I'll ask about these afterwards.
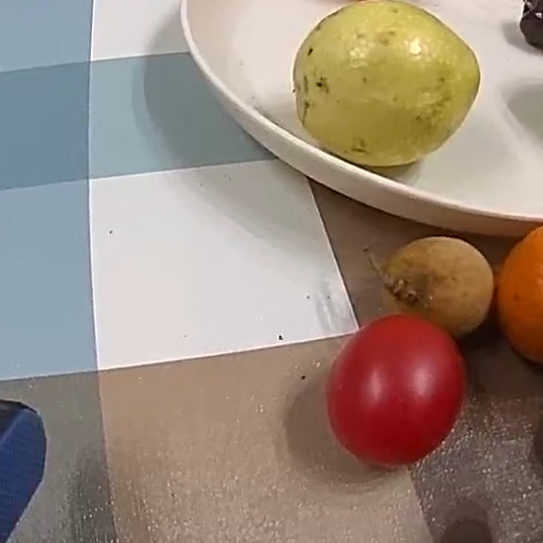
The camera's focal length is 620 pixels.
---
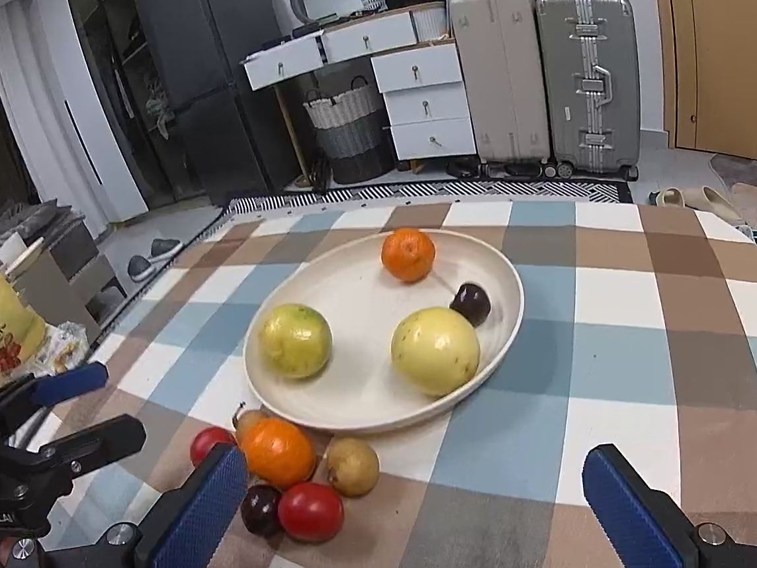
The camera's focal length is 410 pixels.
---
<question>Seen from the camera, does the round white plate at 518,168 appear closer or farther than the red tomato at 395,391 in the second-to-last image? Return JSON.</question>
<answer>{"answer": "farther"}</answer>
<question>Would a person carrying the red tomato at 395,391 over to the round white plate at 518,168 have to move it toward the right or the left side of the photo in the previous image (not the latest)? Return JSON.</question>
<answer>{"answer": "right"}</answer>
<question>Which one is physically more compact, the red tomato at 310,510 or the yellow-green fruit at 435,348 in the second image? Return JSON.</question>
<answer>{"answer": "red tomato"}</answer>
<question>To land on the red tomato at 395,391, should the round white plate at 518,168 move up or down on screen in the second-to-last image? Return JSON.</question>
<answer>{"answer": "down"}</answer>
